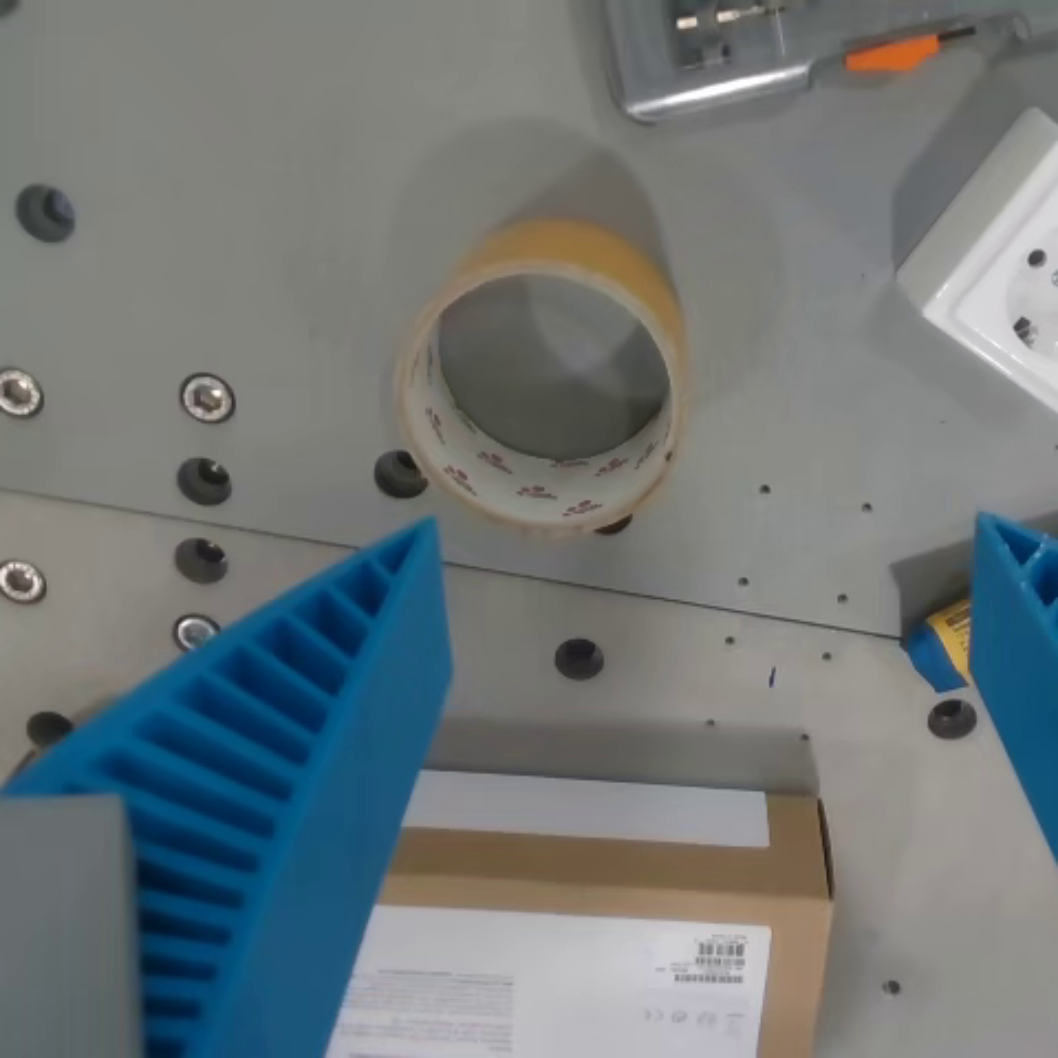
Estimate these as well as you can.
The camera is 42 cm above the work surface.
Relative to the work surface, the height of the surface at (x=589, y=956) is 6 cm.
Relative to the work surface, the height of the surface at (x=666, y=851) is 4 cm.
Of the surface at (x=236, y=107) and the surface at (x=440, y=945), the surface at (x=236, y=107) is lower.
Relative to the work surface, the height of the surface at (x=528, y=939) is 6 cm.
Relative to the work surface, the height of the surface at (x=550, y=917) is 6 cm.
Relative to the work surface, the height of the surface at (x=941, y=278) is 4 cm.
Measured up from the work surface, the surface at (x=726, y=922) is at 6 cm.
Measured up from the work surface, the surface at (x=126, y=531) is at 0 cm.
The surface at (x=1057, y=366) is 5 cm above the work surface.
